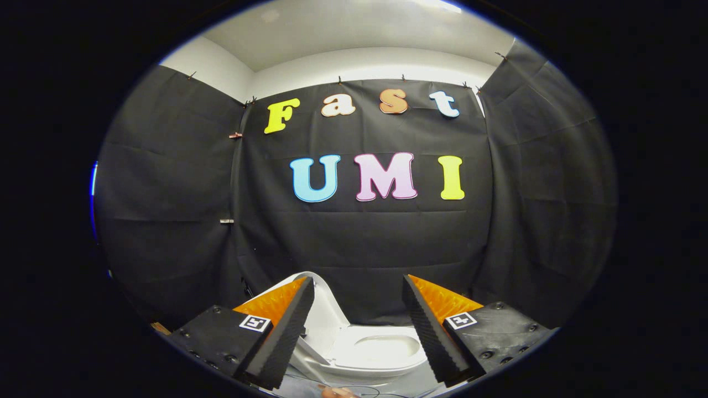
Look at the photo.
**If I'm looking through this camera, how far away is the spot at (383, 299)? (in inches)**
Close to 38.2 inches.

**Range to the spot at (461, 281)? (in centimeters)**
Maybe 95.5 centimeters.

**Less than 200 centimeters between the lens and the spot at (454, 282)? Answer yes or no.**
Yes.

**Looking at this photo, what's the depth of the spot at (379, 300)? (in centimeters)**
97.3 centimeters or so.

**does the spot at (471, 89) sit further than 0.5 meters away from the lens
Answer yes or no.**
Yes.

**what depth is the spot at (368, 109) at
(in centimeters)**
Its depth is about 110.7 centimeters.

